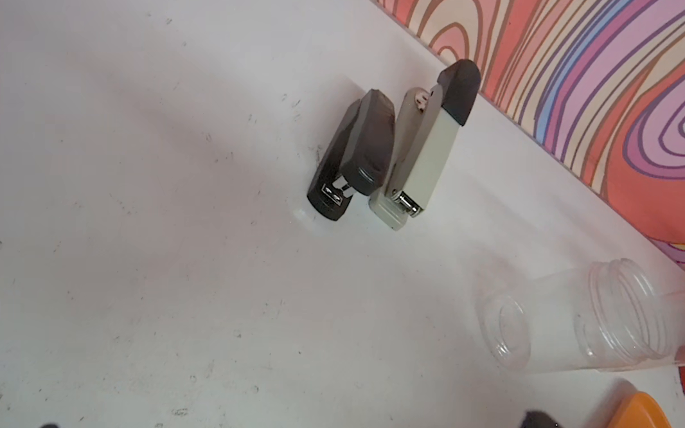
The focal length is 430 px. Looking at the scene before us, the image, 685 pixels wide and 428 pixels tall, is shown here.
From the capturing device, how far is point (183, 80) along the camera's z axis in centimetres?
26.9

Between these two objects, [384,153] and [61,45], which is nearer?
[61,45]

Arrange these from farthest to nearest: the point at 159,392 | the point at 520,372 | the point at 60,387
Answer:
the point at 520,372
the point at 159,392
the point at 60,387

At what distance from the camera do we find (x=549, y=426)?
98mm

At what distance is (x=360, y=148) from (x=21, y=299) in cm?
20.4

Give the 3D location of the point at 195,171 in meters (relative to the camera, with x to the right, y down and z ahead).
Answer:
(-0.091, -0.024, 0.252)

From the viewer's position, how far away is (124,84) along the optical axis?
24.2cm

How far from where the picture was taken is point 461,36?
1.656 feet

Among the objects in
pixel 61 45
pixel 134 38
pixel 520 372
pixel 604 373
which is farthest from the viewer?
pixel 604 373

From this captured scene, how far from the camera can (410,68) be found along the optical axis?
441mm

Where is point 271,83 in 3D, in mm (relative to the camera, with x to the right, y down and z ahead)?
(-55, -92, 317)

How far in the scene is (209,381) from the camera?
0.22m

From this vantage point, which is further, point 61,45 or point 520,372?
point 520,372

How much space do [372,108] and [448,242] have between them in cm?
13.1

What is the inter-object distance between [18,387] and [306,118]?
238 mm

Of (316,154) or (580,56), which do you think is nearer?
(316,154)

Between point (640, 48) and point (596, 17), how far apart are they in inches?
2.40

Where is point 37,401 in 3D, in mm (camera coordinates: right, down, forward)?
(-130, 75, 167)

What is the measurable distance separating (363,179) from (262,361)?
11.9 cm

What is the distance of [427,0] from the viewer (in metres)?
0.48

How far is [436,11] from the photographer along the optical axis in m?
0.48

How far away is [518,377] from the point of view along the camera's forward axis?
0.38m

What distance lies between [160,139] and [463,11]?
37.0cm
